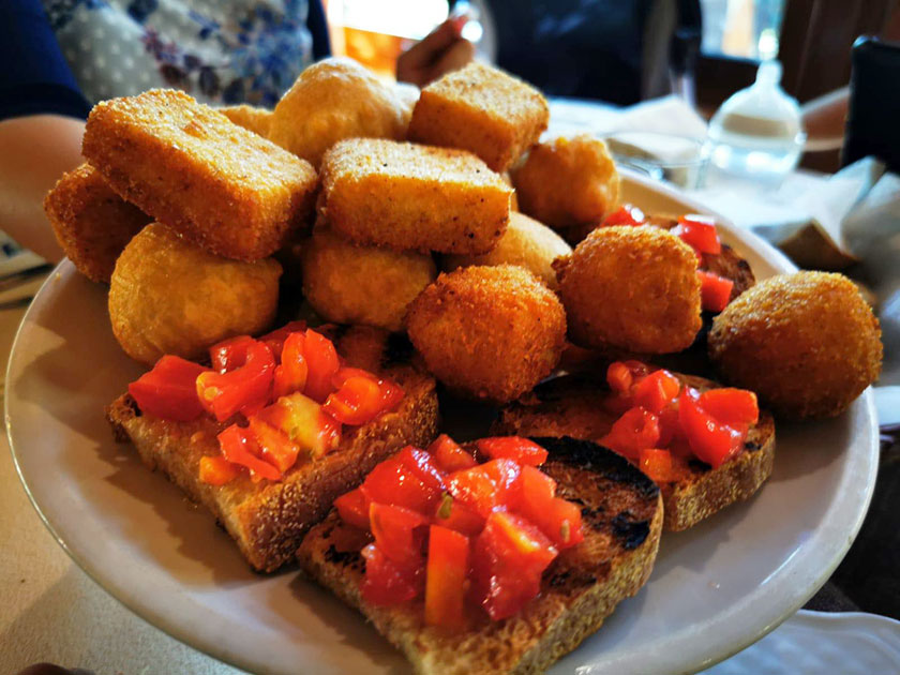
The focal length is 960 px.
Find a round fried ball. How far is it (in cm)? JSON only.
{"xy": [798, 343], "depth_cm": 26.1}
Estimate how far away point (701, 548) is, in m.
0.233
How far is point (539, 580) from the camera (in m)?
0.204
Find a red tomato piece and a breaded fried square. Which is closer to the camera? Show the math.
Red tomato piece: at (446, 578), depth ≈ 20.1 cm
Breaded fried square: at (199, 173), depth ≈ 25.0 cm
Comparison: 20.1 < 25.0
Closer to the camera: red tomato piece
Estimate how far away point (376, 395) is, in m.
0.247
